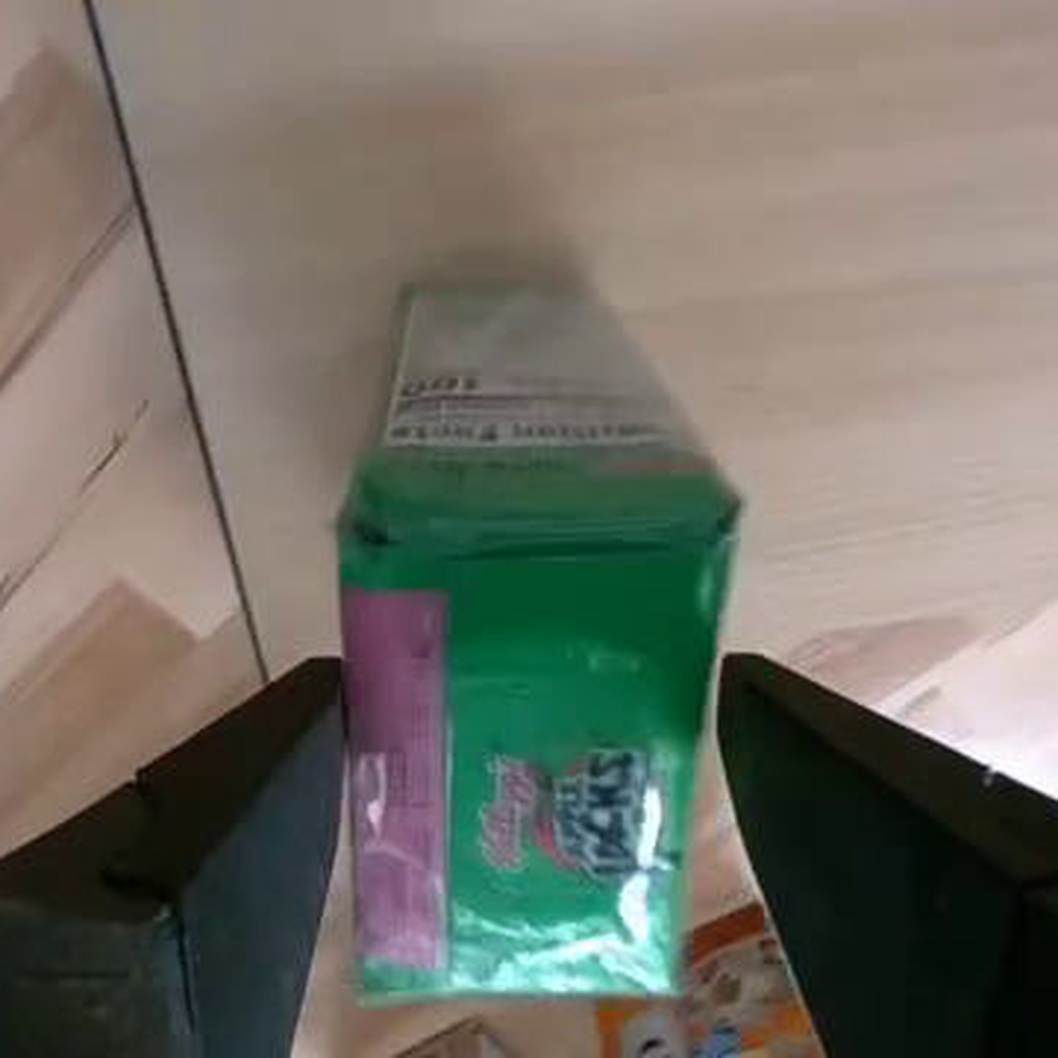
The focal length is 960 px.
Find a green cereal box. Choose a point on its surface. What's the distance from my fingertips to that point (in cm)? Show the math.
Where the fingertips would meet: at (547, 693), depth: about 10.9 cm
Green cereal box: at (530, 733), depth: about 10.3 cm
Forward = object depth - fingertip depth = 10.3 - 10.9 = -0.6 cm
Right of the fingertips: about -0.2 cm
Down from the fingertips: about 0.3 cm
Total distance = sqrt(forward^2 + right^2 + down^2) = sqrt((-0.6)^2 + (-0.2)^2 + 0.3^2) = 0.7 cm
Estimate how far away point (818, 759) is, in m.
0.08
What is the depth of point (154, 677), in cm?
29.8
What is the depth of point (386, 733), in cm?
10.4
